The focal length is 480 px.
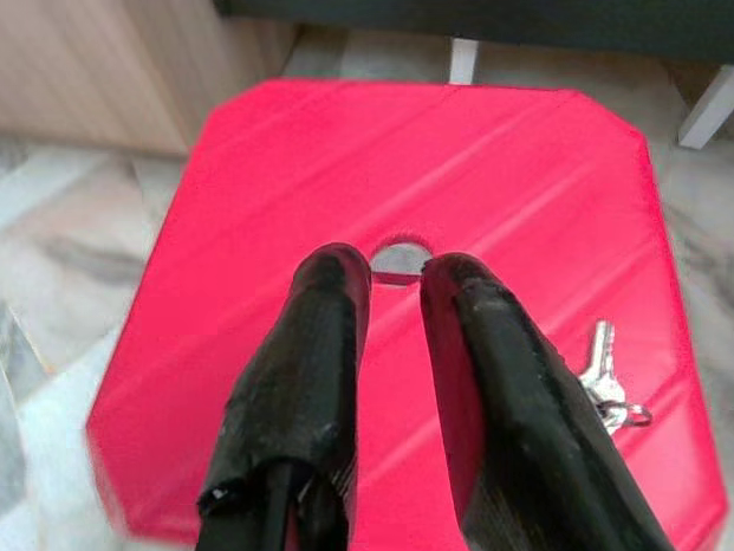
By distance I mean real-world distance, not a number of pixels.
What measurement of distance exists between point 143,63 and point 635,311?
634 millimetres

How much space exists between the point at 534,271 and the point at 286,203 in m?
0.137

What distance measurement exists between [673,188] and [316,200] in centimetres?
79.1

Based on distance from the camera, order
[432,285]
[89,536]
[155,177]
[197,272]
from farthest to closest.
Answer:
[155,177] → [89,536] → [197,272] → [432,285]

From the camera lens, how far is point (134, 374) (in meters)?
0.226

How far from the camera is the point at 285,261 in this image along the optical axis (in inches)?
9.77

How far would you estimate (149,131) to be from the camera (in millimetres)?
738

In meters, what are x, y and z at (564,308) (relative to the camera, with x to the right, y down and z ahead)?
(0.093, 0.015, 0.225)

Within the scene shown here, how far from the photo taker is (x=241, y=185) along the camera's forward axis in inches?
10.81

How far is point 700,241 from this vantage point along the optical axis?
766mm

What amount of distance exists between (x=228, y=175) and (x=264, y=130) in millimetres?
38

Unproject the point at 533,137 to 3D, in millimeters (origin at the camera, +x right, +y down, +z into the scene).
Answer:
(97, -81, 279)

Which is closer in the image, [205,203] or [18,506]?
[205,203]

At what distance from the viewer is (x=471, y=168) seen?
0.886 feet

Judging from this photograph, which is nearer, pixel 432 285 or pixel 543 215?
pixel 432 285

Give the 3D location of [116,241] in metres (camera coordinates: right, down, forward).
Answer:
(-0.429, -0.057, 0.808)

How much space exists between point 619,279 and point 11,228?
977 mm

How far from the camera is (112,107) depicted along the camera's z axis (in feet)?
2.314

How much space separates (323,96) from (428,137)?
7.5 cm

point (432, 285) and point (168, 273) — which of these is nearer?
point (432, 285)

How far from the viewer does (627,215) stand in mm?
252

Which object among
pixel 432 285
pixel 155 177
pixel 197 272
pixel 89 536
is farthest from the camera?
pixel 155 177

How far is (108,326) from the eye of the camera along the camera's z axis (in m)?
0.729
